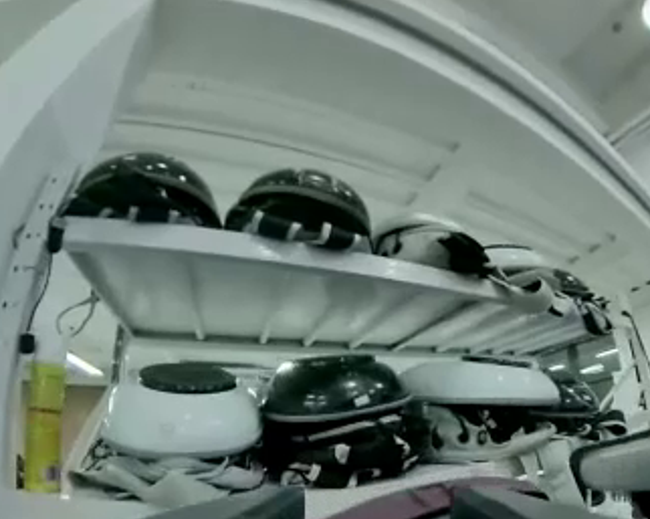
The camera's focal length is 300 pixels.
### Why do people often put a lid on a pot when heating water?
A lid keeps heat and steam in, so the water boils sooner.

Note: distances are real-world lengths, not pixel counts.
### What is the distance between the spot at x=558, y=481 and the spot at x=231, y=392, measured point to point?
0.721 meters.

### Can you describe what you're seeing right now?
I see white metal shelving holding shiny black and white rounded objects that look like helmets, with straps and fabric around them and a yellow cylinder off to the left.

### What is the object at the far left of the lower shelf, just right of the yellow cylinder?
A rounded white object with a black top

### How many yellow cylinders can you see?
Just one

### What's the length of the vector from the spot at x=380, y=233 to the white shelf seen at x=313, y=291?
0.242 meters.

